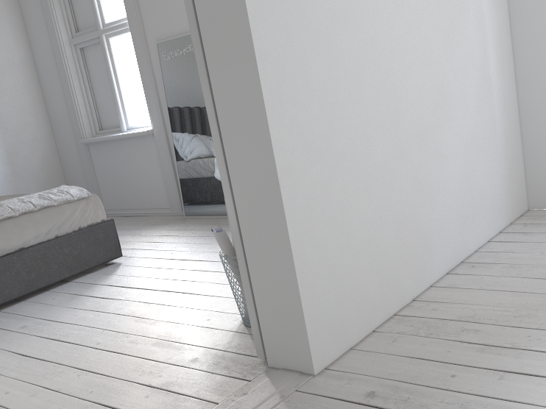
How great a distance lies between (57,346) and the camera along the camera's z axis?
3175mm

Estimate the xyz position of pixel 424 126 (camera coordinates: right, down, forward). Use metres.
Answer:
(0.69, -0.36, 3.01)

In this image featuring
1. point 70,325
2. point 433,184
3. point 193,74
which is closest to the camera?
point 433,184

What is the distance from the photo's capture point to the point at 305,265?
91.1 inches

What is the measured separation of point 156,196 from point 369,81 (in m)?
3.95

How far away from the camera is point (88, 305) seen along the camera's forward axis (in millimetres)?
3759

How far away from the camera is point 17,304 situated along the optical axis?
4.08m

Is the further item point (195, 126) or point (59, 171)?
point (59, 171)

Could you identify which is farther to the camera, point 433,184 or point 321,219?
point 433,184

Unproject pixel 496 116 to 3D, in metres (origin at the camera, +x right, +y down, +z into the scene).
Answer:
(1.25, -0.49, 3.65)

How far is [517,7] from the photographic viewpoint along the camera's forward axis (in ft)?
12.4

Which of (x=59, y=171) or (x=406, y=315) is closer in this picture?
(x=406, y=315)

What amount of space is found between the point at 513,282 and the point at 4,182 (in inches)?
213

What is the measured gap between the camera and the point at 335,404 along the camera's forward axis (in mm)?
2112

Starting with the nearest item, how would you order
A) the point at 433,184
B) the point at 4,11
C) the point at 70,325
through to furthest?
the point at 433,184, the point at 70,325, the point at 4,11

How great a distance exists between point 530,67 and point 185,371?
8.70 feet

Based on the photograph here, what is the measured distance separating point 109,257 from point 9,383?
71.9 inches

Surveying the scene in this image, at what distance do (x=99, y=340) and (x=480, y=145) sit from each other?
2198 millimetres

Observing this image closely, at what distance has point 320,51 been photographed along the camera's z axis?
7.90 ft

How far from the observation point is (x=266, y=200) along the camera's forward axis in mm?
2273

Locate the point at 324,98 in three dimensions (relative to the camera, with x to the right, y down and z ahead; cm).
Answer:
(19, -39, 242)

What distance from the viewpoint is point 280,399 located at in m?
2.21

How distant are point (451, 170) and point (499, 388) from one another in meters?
1.42
